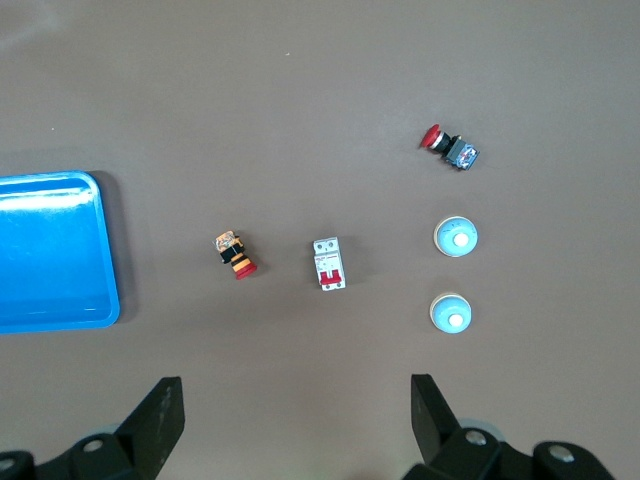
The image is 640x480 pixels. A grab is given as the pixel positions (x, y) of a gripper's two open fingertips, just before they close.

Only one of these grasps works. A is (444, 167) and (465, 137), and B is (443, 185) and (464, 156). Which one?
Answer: A

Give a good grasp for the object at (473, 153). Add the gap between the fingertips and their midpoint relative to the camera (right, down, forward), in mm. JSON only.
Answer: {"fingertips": [[437, 164], [459, 132]], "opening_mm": 56, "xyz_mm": [192, -142, 585]}

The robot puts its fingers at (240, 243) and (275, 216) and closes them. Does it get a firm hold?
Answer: No

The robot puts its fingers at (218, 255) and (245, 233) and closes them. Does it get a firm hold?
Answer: Yes

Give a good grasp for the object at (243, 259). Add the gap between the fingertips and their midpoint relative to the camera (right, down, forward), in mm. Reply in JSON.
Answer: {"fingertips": [[216, 235], [254, 274]], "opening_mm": 89, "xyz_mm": [-142, 23, 636]}

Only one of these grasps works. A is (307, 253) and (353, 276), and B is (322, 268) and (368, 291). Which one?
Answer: A

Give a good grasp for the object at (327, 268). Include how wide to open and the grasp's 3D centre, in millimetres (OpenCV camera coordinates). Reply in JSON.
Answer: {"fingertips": [[311, 266], [348, 258]], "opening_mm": 58, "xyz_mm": [12, 33, 599]}

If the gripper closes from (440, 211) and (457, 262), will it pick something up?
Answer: Yes

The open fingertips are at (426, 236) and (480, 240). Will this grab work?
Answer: Yes

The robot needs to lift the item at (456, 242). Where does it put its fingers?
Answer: [[439, 257], [467, 212]]

